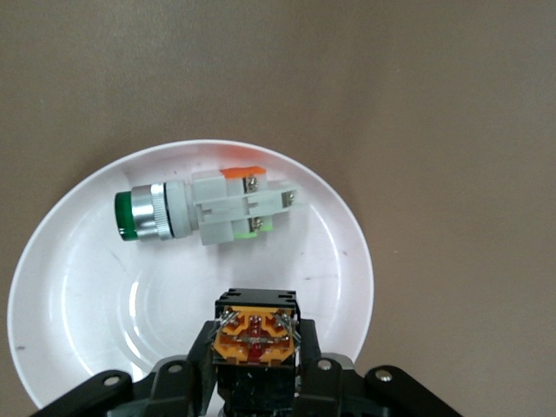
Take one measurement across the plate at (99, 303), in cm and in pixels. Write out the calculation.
Real size ≈ 17.6 cm
Opposite edges: (10, 289), (363, 236)
Size in the image = √((363 − 10)² + (289 − 236)²) = 357 px
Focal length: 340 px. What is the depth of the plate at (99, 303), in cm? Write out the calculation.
Distance = focal length × real size / size in the image = 340 × 17.6 / 357 = 16.8 cm
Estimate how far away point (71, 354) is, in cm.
17.7
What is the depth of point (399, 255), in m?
0.221
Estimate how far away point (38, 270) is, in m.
0.161
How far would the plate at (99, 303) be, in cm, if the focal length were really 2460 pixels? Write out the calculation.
Distance = focal length × real size / size in the image = 2460 × 17.6 / 357 = 121.3 cm
